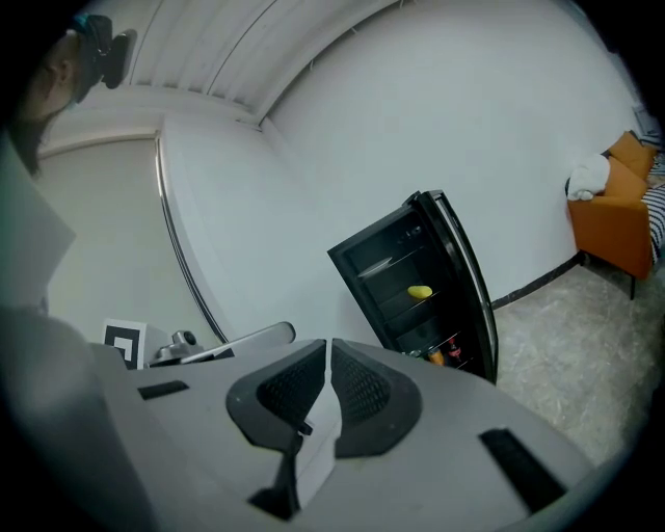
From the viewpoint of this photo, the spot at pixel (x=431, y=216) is 45.4 centimeters away.
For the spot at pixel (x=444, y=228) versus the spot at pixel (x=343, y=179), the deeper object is the spot at pixel (x=343, y=179).
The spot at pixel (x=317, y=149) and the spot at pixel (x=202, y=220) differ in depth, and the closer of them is the spot at pixel (x=202, y=220).
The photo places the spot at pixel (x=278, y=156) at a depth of 133.7 centimeters.
